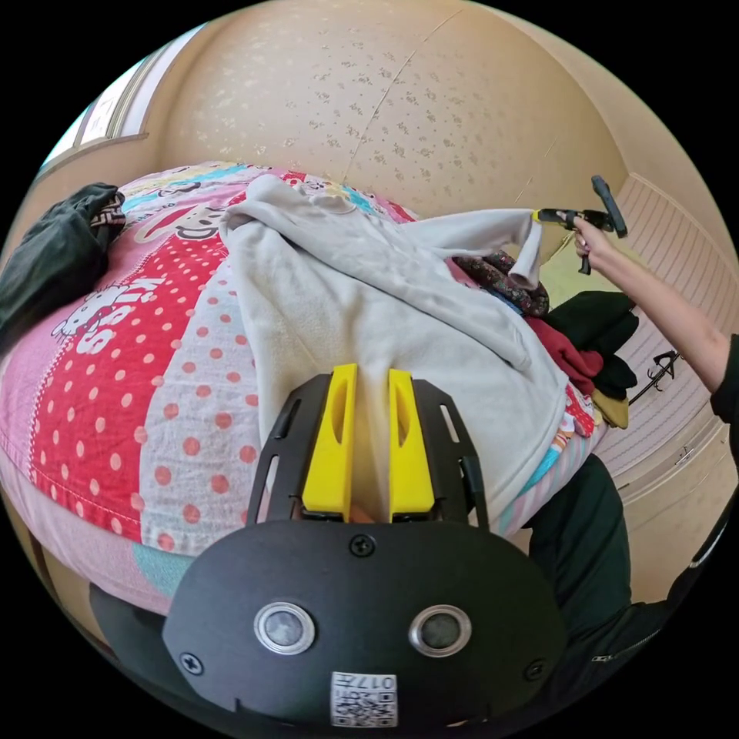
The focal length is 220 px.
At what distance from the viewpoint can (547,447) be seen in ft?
0.586

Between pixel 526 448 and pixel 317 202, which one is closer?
pixel 526 448

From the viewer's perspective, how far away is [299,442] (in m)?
0.080

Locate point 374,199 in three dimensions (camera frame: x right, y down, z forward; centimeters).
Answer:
(1.0, -105.6, 104.2)

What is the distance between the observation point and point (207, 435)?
82 mm

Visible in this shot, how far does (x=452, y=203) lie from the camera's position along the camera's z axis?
1.220m

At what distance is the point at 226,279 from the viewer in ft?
0.513

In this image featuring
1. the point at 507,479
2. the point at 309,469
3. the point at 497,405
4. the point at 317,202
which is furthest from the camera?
the point at 317,202

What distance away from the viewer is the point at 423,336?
21.3 centimetres

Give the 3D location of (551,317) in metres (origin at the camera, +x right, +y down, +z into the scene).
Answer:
(0.616, -0.206, 0.582)

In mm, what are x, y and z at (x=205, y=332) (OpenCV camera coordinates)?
(-107, -28, 113)

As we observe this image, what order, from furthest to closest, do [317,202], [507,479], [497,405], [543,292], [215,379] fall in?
1. [543,292]
2. [317,202]
3. [497,405]
4. [507,479]
5. [215,379]

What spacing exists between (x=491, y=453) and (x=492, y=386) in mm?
75

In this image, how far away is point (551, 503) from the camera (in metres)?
0.328

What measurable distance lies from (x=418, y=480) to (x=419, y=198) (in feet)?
5.636

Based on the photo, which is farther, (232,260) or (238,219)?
(238,219)

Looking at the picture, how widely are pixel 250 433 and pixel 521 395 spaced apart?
0.261m

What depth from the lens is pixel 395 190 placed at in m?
1.127

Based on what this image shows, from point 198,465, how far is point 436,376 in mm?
182

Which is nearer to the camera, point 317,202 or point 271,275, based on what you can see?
point 271,275

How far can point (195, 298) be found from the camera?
0.130 metres

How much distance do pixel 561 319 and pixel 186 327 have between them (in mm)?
897

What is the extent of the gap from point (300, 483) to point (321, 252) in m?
0.246
